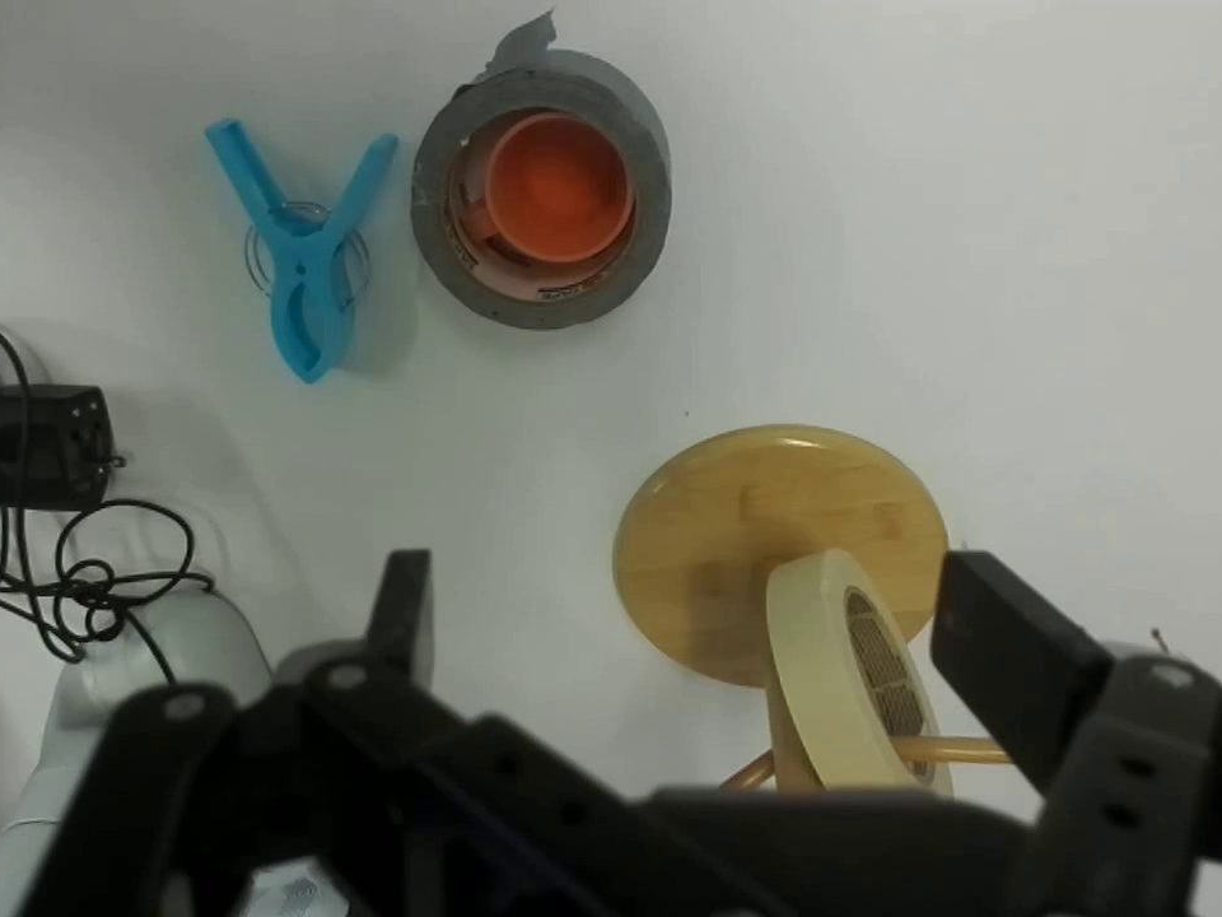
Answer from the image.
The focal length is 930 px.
Operator: What horizontal direction, left or right, takes the orange cup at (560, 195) to the blue clip in this picture?
[A] left [B] right
Robot: A
Operator: In the wrist camera image, does the grey masking tape need to be moved right or left to be at the blue clip?
[A] right [B] left
Robot: B
Operator: Is the grey masking tape narrow enough for the jaws at an opening of 60 mm?
[A] No [B] Yes
Robot: A
